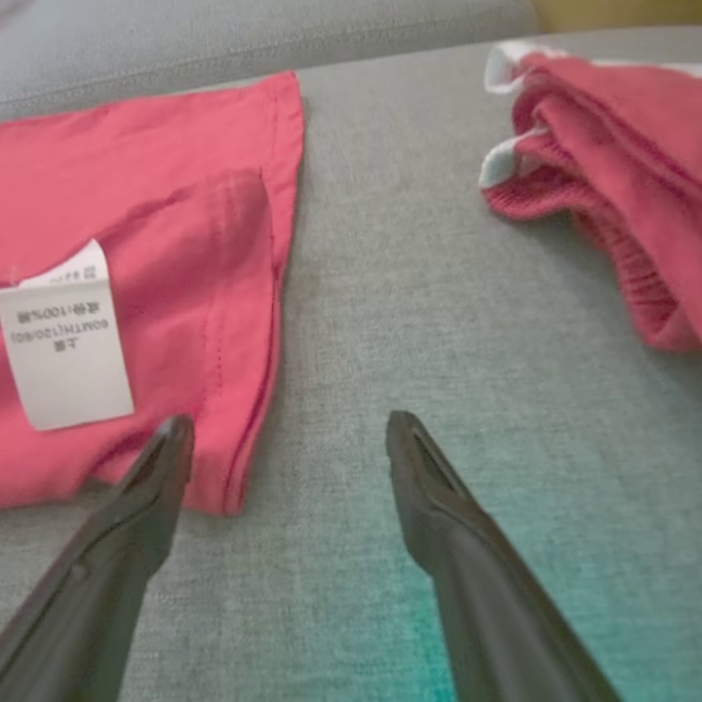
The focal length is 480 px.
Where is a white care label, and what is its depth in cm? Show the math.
Pixel: (58, 318)
Edge pixels: (49, 270), (78, 423)
Span in pixels = sqrt((78 - 49)**2 + (423 - 270)**2) = 156 px
True span ~ 3.8 cm
Distance from the camera = focal length * true span / span in pixels = 480 * 3.8 / 156 = 11.7 cm
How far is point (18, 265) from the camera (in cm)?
17.6
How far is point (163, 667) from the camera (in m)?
0.101
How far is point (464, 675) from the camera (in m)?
0.064
